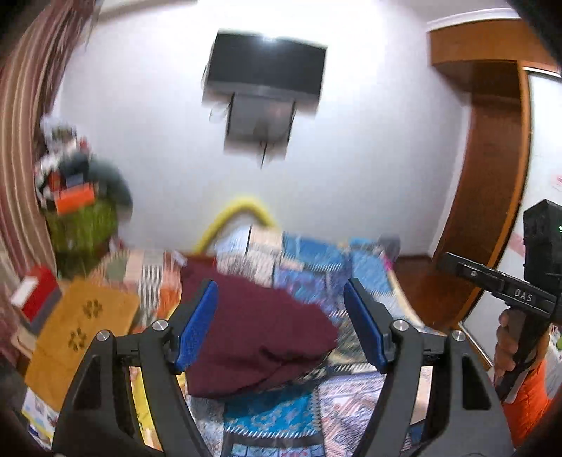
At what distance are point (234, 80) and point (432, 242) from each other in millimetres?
2522

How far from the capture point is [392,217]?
180.8cm

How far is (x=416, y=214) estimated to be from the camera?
1.863 meters

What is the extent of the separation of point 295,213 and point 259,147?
1.829 ft

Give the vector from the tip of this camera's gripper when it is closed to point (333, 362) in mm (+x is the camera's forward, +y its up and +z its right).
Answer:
(317, -298, 128)

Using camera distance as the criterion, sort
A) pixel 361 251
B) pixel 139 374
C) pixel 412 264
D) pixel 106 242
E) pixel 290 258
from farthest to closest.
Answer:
pixel 412 264 > pixel 106 242 > pixel 361 251 > pixel 290 258 > pixel 139 374

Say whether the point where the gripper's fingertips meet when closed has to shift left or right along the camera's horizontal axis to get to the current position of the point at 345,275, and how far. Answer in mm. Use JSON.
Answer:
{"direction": "right", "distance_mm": 243}

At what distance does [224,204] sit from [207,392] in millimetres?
1335

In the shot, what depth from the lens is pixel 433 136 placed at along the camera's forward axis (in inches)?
60.57

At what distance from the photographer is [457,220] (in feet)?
5.681

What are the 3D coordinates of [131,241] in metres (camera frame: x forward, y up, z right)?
(1.394, -0.106, -1.185)

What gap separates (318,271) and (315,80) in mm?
1186

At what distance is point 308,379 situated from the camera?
0.335 m

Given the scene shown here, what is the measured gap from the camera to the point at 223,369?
0.241 m

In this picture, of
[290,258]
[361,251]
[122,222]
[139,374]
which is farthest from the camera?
[122,222]

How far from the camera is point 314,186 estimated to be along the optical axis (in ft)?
5.046

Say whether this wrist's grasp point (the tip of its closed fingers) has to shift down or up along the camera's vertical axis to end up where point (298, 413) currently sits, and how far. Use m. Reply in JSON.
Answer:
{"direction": "down", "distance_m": 0.371}

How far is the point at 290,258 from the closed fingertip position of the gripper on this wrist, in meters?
0.659

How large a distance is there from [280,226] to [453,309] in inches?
68.05

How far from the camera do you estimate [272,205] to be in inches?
60.27

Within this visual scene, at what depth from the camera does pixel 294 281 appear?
698 millimetres

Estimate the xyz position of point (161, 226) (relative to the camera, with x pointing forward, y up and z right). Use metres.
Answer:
(1.410, 0.014, -0.889)

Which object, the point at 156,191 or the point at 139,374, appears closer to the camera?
the point at 139,374

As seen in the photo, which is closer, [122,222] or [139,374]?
[139,374]

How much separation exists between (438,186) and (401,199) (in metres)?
0.560

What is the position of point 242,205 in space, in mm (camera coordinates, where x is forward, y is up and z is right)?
(1470, 159, -271)

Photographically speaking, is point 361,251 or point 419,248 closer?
point 361,251
